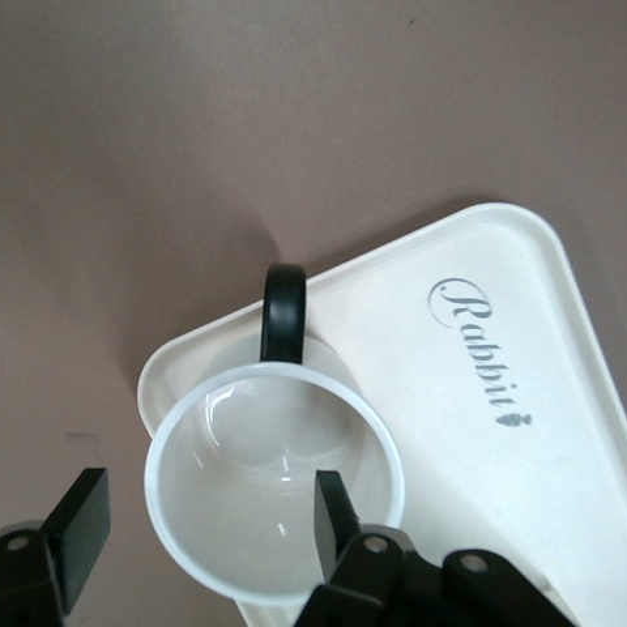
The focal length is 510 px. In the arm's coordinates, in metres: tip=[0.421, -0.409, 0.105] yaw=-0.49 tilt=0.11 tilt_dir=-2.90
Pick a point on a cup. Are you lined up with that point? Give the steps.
Cup: at (242, 444)
Going straight down, the gripper lands at: (237, 406)
Gap right in the picture ≈ 0.001 m
Gap up in the picture ≈ -0.022 m
Picture right, in the arm's axes = (cos(yaw), sin(yaw)) = (cos(-0.49), sin(-0.49)) = (0.882, -0.471)
Picture up, in the arm's axes = (-sin(yaw), cos(yaw)) = (0.471, 0.882)
Move = gap right · picture right + gap up · picture up = 0.001 · (0.882, -0.471) + (-0.022) · (0.471, 0.882) = (-0.009, -0.020) m
New position = tip + move = (0.421, -0.409) + (-0.009, -0.020) = (0.412, -0.429) m
Distance to move = √((-0.009)² + (-0.020)²) = 0.022 m
Lined up (within 0.02 m)? 0.022 ≥ 0.02, so no
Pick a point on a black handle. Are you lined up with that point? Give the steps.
Black handle: at (282, 327)
Going straight down, the gripper lands at: (237, 406)
Gap right in the picture ≈ 0.024 m
Gap up in the picture ≈ 0.053 m
Picture right, in the arm's axes = (cos(yaw), sin(yaw)) = (cos(-0.49), sin(-0.49)) = (0.882, -0.471)
Picture up, in the arm's axes = (-sin(yaw), cos(yaw)) = (0.471, 0.882)
Move = gap right · picture right + gap up · picture up = 0.024 · (0.882, -0.471) + 0.053 · (0.471, 0.882) = (0.046, 0.035) m
New position = tip + move = (0.421, -0.409) + (0.046, 0.035) = (0.467, -0.374) m
Distance to move = √(0.046² + 0.035²) = 0.058 m
Lined up (within 0.02 m)? 0.058 ≥ 0.02, so no
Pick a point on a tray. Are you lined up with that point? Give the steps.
Tray: at (460, 327)
Going straight down, the gripper lands at: (237, 406)
Gap right in the picture ≈ 0.112 m
Gap up in the picture ≈ 0.041 m
Picture right, in the arm's axes = (cos(yaw), sin(yaw)) = (cos(-0.49), sin(-0.49)) = (0.882, -0.471)
Picture up, in the arm's axes = (-sin(yaw), cos(yaw)) = (0.471, 0.882)
Move = gap right · picture right + gap up · picture up = 0.112 · (0.882, -0.471) + 0.041 · (0.471, 0.882) = (0.118, -0.017) m
New position = tip + move = (0.421, -0.409) + (0.118, -0.017) = (0.539, -0.426) m
Distance to move = √(0.118² + (-0.017)²) = 0.119 m
Lined up (within 0.02 m)? 0.119 ≥ 0.02, so no
